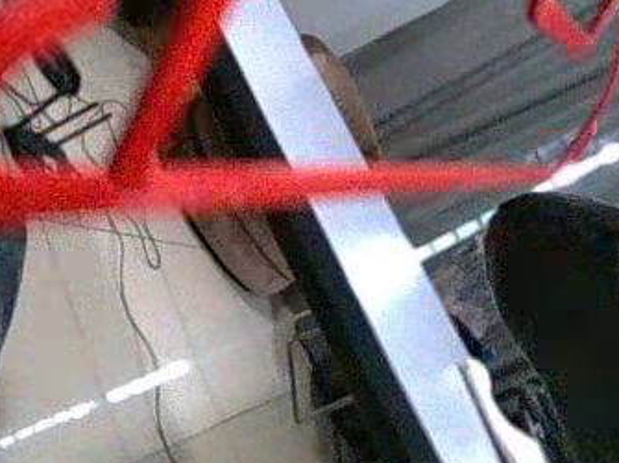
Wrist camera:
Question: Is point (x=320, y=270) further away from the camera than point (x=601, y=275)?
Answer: Yes

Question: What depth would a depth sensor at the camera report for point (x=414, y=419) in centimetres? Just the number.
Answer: 48.3

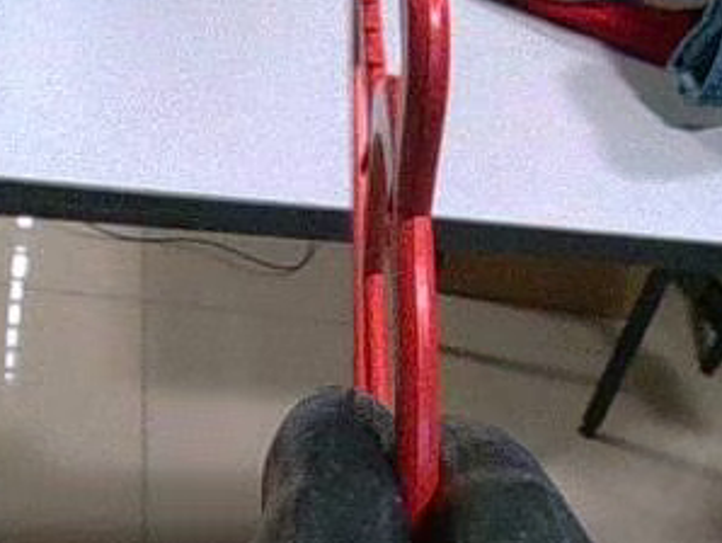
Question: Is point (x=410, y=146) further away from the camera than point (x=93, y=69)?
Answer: No

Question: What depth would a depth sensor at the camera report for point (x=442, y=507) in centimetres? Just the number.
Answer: 7.5

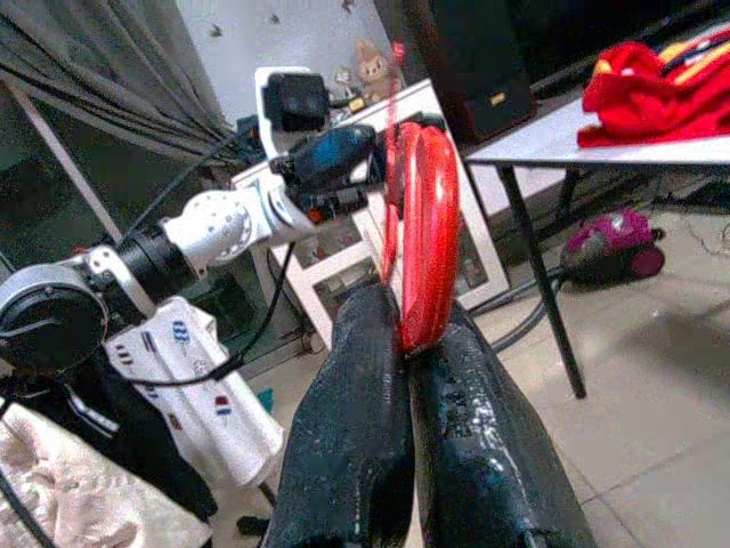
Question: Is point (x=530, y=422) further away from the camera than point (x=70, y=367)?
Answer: No

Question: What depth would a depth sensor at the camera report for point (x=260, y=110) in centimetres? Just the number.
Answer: 34.4

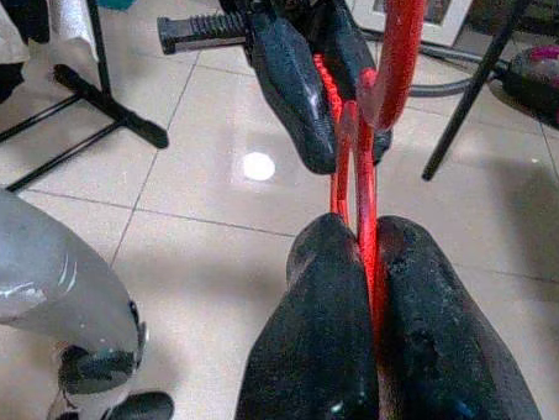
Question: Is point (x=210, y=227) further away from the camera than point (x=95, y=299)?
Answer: Yes

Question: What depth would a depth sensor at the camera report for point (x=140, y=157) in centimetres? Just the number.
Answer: 122.5

